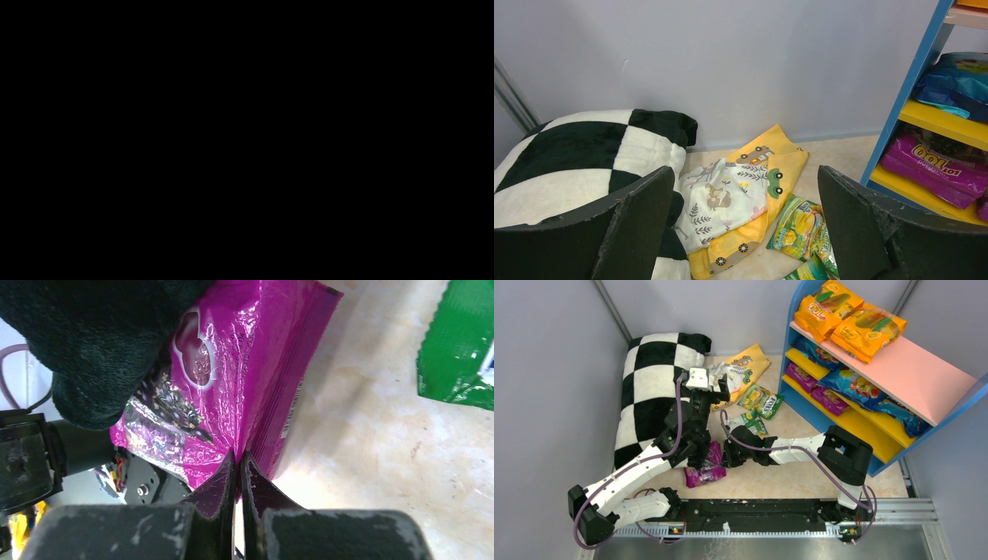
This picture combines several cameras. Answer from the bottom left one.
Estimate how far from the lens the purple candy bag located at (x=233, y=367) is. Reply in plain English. The camera is separated from the purple candy bag located at (x=233, y=367) by 4 inches.
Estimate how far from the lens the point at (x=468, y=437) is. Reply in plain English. The camera is separated from the point at (x=468, y=437) by 5 inches.
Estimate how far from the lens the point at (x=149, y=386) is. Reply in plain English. The camera is separated from the point at (x=149, y=386) by 6 inches.
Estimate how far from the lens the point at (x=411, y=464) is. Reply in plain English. The camera is separated from the point at (x=411, y=464) by 5 inches.
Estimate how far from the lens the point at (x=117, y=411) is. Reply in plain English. The camera is separated from the point at (x=117, y=411) by 5 inches.
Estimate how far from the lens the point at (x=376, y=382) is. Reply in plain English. The camera is separated from the point at (x=376, y=382) by 5 inches.
